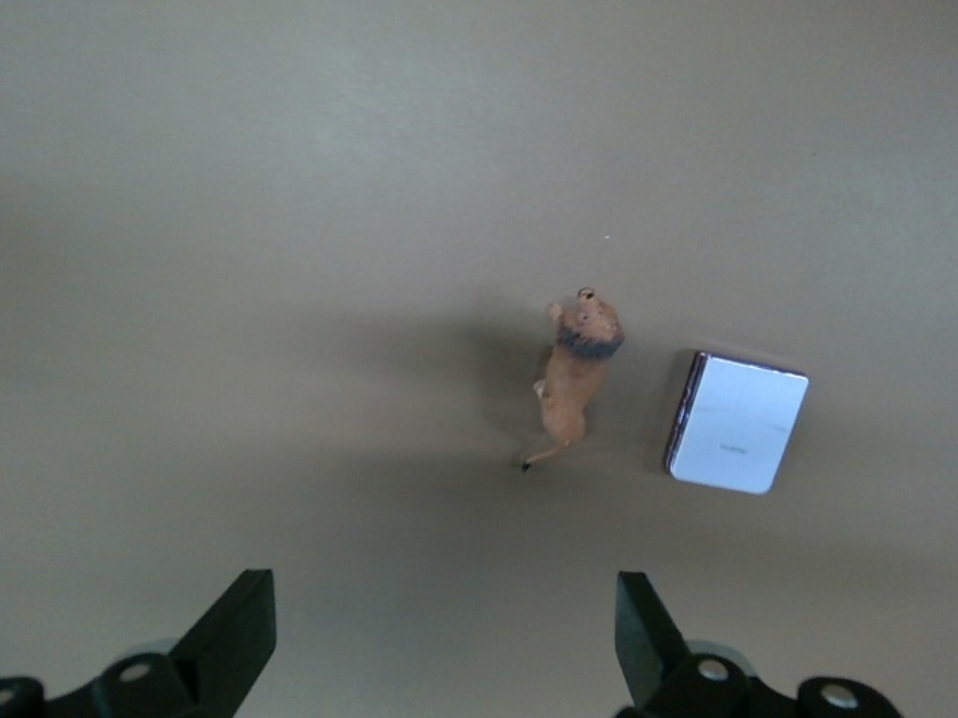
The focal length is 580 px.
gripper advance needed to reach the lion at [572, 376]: 0.16 metres.
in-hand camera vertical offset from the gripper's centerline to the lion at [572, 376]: Up by 0.04 metres.
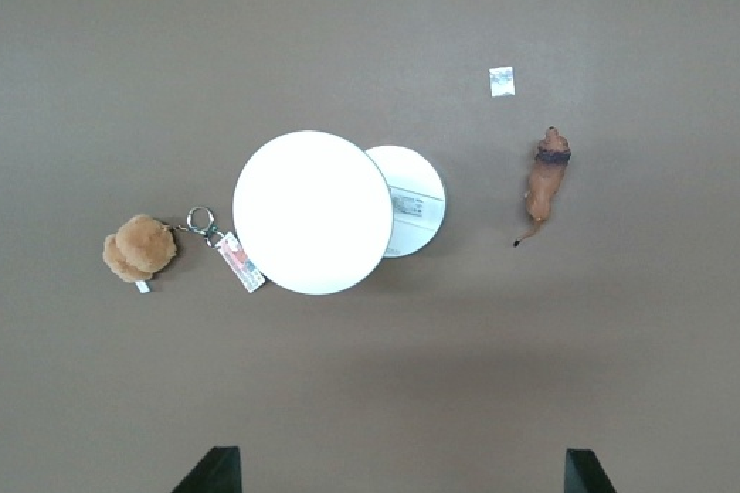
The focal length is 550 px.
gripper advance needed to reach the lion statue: 0.39 metres.
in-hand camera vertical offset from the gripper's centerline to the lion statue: Up by 0.10 metres.
